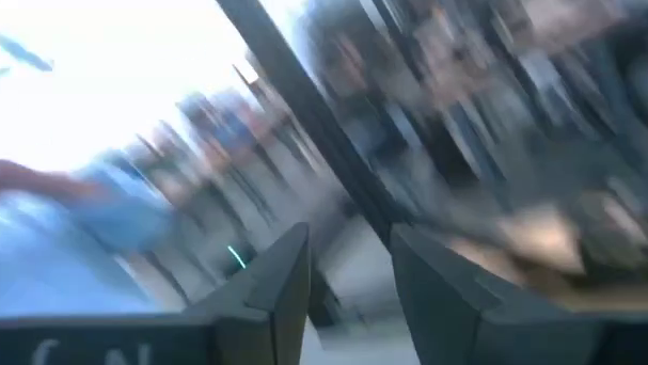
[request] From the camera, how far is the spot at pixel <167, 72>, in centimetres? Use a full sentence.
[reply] The distance from the camera to the spot at pixel <167, 72> is 208.9 centimetres.
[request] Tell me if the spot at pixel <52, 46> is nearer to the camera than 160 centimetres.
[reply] No
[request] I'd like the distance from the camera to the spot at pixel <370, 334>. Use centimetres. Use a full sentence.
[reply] The camera sees the spot at pixel <370, 334> at a depth of 65.0 centimetres.
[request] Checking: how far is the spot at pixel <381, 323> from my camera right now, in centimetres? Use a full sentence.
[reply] The spot at pixel <381, 323> is at a depth of 65.5 centimetres.
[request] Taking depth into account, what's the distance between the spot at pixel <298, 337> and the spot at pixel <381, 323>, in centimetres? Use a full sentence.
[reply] Measured in 3D, the distance from the spot at pixel <298, 337> to the spot at pixel <381, 323> is 63.0 centimetres.
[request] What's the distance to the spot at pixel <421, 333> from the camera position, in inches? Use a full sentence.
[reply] The camera is separated from the spot at pixel <421, 333> by 3.4 inches.
